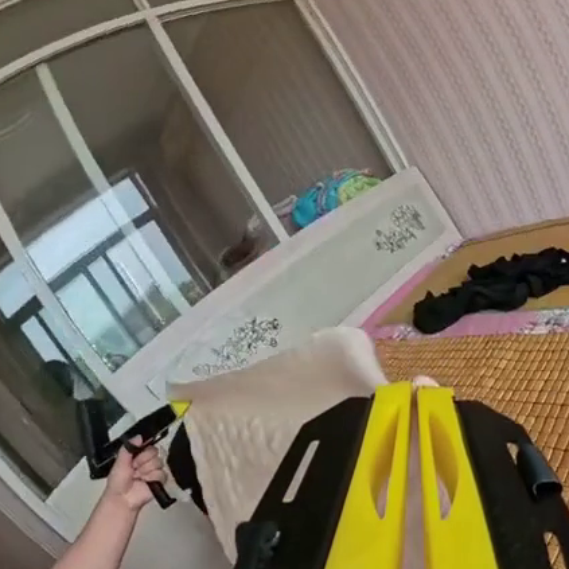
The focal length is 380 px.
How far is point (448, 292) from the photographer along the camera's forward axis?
117.5cm

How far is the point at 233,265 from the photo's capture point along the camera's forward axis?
5.192 feet

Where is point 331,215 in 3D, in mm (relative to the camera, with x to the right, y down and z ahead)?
(184, -286, 1586)

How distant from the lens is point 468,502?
6.0 cm

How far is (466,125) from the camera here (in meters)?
1.50

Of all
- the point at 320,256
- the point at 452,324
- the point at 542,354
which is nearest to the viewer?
the point at 542,354

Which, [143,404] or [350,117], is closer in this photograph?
[143,404]

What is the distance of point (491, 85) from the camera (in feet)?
4.33

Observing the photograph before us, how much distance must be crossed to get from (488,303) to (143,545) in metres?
1.41

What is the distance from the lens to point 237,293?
54.16 inches

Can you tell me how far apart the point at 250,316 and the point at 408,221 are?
0.86 m

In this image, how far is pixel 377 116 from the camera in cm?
183.1

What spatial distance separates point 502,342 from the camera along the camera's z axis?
0.81m

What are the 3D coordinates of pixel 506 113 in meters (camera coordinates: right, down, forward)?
(0.832, -0.759, 1.331)

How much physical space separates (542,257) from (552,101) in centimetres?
68.6

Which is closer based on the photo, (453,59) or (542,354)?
(542,354)

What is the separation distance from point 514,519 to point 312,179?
205.9 centimetres

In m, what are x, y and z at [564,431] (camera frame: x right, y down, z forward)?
(0.460, 0.229, 0.472)

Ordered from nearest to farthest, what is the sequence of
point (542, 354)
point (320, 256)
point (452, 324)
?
point (542, 354)
point (452, 324)
point (320, 256)

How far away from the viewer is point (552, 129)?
3.954 feet

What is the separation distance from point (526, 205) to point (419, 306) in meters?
0.77

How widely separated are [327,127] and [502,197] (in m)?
0.96

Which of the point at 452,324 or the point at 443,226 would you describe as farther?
the point at 443,226
